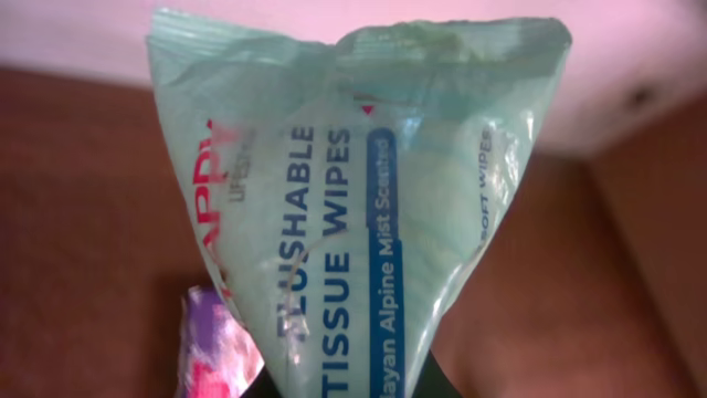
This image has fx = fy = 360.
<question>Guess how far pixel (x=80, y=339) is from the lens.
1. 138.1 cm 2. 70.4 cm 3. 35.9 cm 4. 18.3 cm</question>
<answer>3</answer>
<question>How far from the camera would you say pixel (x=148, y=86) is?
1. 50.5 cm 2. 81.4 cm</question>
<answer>1</answer>
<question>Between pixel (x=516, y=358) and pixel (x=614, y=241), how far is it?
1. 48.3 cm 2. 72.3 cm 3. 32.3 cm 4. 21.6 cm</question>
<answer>1</answer>
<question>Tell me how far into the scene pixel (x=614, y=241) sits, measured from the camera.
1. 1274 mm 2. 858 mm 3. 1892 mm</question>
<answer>2</answer>
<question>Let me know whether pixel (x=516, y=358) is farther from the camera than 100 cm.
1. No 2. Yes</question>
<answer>1</answer>
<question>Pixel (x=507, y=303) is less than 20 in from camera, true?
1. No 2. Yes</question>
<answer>1</answer>
